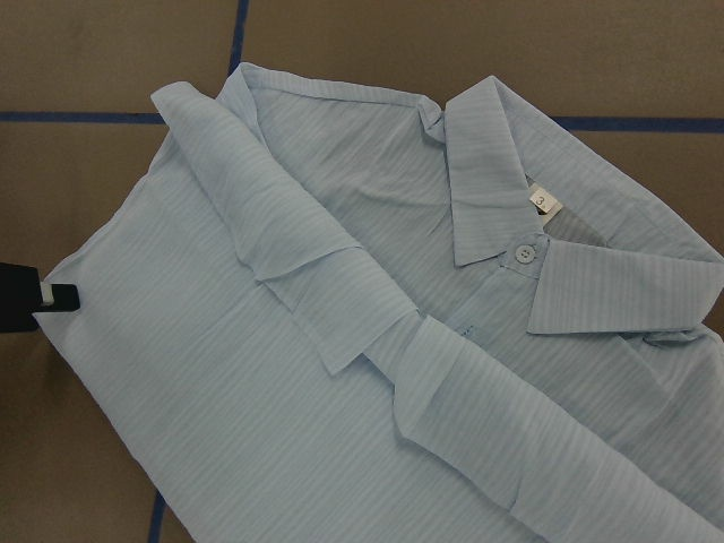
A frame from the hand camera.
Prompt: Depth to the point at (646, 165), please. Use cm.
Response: 34.6 cm

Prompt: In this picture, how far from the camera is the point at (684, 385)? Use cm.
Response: 32.1 cm

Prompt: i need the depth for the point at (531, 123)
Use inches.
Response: 14.4 in

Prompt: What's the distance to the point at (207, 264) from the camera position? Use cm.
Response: 41.7 cm

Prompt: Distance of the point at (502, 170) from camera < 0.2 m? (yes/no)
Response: no

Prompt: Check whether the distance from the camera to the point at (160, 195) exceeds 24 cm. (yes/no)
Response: yes

